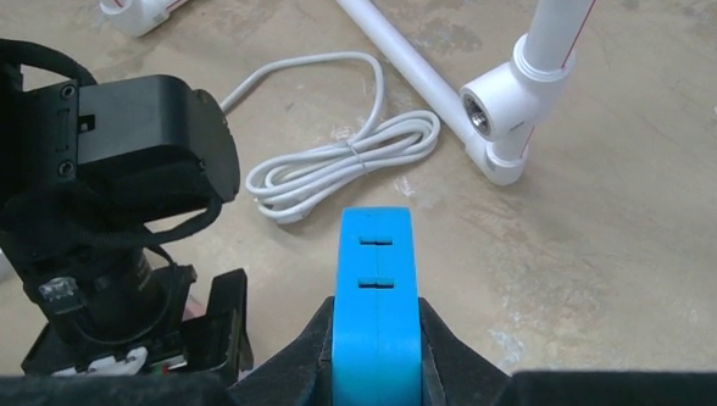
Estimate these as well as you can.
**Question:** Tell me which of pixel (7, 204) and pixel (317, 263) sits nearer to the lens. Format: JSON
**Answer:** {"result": "pixel (7, 204)"}

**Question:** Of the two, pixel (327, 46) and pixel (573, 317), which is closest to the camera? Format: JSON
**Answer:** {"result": "pixel (573, 317)"}

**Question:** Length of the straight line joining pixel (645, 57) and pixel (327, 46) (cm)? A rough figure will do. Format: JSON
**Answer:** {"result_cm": 31}

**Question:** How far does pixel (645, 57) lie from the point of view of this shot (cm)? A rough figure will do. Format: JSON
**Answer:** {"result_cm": 48}

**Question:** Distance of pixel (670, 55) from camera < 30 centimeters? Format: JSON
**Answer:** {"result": false}

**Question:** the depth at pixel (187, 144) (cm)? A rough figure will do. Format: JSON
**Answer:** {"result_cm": 22}

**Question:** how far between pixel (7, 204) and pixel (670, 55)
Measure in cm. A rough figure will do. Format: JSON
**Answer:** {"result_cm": 52}

